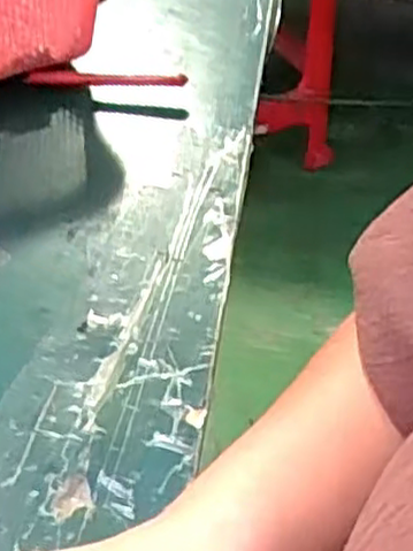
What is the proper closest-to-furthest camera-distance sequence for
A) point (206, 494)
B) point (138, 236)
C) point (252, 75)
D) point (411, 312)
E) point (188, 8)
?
point (206, 494) → point (411, 312) → point (138, 236) → point (252, 75) → point (188, 8)

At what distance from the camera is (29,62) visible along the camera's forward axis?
1.677 ft

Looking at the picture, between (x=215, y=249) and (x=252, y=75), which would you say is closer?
(x=215, y=249)

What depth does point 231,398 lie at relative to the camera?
1265 mm

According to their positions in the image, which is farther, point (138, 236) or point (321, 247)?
point (321, 247)

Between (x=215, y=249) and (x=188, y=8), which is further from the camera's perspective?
(x=188, y=8)

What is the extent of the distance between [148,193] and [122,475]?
0.183 m

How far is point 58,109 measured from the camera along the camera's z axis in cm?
51.6

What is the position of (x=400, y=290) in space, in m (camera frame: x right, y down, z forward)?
(0.070, 0.006, 0.301)

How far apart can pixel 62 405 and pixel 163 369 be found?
50 mm

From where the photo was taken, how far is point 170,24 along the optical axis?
0.600 metres

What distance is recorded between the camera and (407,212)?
1.104 ft

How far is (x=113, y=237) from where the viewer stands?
0.436 metres

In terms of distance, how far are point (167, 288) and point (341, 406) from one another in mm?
152

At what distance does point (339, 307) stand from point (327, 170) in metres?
0.335

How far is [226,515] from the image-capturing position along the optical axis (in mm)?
235

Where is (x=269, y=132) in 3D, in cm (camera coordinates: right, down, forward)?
(11.2, -25.3, 153.7)

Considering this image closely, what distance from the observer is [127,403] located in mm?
364

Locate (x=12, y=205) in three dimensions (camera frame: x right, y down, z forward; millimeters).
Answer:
(-107, -38, 455)

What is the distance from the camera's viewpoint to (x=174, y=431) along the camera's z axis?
0.355 m

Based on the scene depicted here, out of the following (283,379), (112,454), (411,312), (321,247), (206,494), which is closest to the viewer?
(206,494)

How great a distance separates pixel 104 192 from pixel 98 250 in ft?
0.173

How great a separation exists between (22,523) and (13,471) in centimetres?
2.6
